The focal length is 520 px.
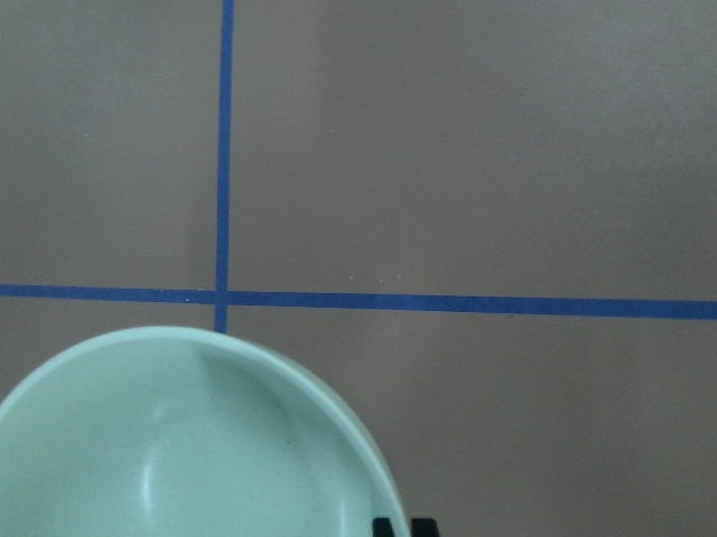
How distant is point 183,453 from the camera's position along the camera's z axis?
7.49 inches

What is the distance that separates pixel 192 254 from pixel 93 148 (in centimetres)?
13.0

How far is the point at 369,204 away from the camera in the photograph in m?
0.338

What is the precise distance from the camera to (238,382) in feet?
0.613

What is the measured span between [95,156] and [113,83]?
60 millimetres

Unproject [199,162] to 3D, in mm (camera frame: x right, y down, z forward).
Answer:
(-117, -77, 381)

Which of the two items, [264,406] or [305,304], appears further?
[305,304]

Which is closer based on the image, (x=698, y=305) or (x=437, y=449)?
(x=698, y=305)

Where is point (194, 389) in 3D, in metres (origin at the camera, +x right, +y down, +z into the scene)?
(-0.060, 0.045, 0.188)

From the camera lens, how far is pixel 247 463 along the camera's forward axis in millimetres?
187

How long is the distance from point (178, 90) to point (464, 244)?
24.6 cm

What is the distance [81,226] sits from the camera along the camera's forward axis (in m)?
0.413

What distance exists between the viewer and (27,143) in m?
0.436

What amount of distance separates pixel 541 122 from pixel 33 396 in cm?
28.8

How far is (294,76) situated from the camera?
0.361 meters

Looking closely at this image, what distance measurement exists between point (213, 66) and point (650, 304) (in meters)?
0.332

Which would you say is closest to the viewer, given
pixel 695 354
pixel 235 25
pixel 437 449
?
pixel 695 354

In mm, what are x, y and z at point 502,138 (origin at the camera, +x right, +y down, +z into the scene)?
(87, -78, 314)

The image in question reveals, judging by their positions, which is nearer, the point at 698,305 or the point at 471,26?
the point at 698,305

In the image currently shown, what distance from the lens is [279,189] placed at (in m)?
0.359

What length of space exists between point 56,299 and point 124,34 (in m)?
0.220

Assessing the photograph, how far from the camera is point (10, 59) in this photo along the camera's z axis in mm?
449

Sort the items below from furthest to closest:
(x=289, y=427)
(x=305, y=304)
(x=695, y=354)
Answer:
(x=305, y=304) → (x=695, y=354) → (x=289, y=427)
